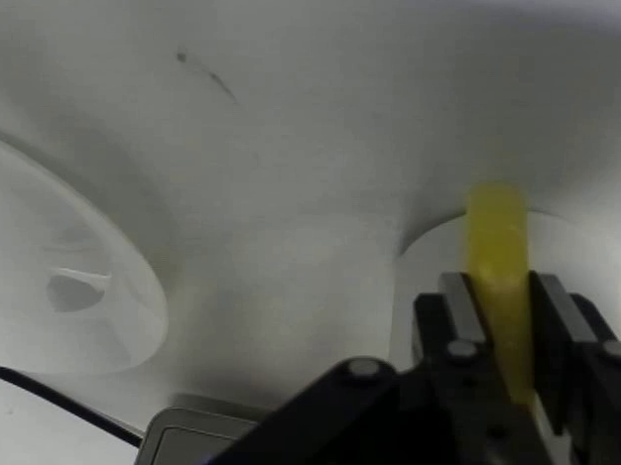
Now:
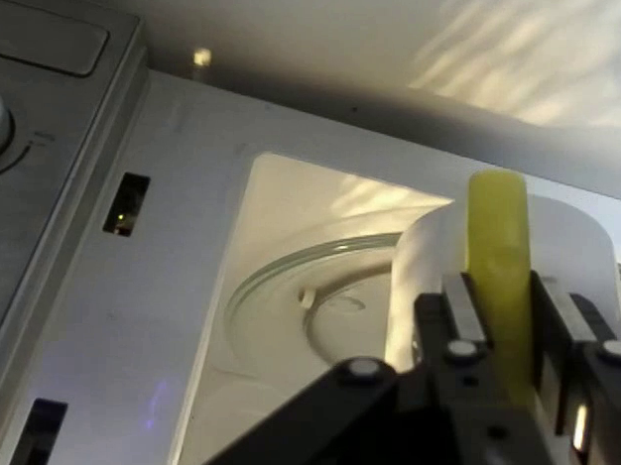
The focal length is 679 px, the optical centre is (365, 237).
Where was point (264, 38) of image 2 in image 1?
hidden
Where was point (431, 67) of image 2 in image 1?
hidden
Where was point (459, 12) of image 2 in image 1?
hidden
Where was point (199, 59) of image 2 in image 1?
hidden
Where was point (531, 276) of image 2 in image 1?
on the gripper
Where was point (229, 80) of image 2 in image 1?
hidden
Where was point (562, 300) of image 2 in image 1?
on the gripper
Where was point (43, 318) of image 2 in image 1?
out of view
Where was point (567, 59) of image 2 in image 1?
hidden
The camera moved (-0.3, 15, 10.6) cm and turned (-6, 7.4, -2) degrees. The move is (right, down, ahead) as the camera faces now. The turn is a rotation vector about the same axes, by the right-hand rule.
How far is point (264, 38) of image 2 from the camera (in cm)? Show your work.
Match in image 1: hidden, so can't triangulate
Estimated depth: about 28.5 cm
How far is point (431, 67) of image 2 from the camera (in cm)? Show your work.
Match in image 1: hidden, so can't triangulate
Estimated depth: about 28.9 cm
